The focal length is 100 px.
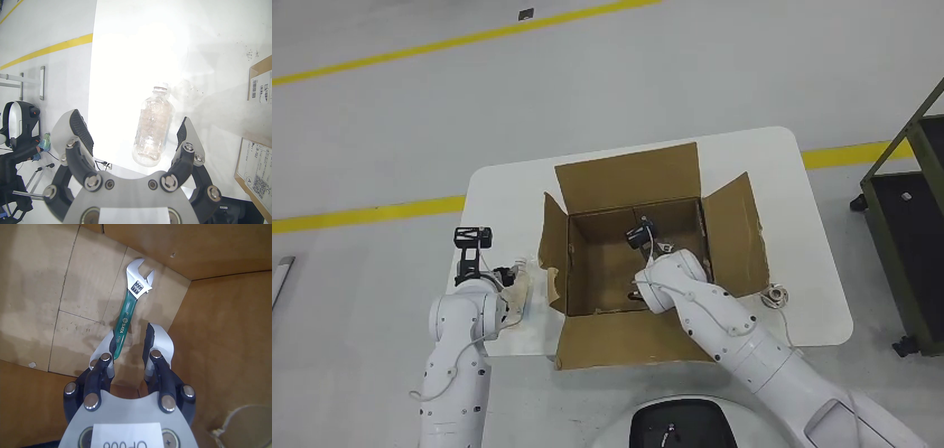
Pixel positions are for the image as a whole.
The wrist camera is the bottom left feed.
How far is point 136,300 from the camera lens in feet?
0.481

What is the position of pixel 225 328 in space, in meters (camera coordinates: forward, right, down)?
(0.091, 0.089, -0.005)

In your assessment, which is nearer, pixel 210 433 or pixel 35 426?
pixel 210 433

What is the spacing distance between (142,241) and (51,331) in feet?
0.559

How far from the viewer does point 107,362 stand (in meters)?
0.084

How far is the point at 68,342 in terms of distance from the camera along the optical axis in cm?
16.0

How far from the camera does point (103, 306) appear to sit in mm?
151

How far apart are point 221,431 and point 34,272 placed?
25.5 cm

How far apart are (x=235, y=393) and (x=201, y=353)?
45 mm

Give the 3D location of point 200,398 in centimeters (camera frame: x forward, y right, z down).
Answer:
(9.5, 6.8, 6.4)

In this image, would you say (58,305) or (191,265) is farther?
(58,305)

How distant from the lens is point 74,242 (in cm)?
11.9

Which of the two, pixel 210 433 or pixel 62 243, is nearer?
pixel 210 433

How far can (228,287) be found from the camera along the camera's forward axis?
0.096 m

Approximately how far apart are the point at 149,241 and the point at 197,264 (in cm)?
5.9

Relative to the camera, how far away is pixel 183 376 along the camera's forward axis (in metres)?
0.122

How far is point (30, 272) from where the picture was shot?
0.122 m

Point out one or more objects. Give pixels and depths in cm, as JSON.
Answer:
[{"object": "box floor", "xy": [42, 287], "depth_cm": 13.0}, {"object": "adjustable wrench", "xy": [127, 308], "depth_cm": 14.9}]
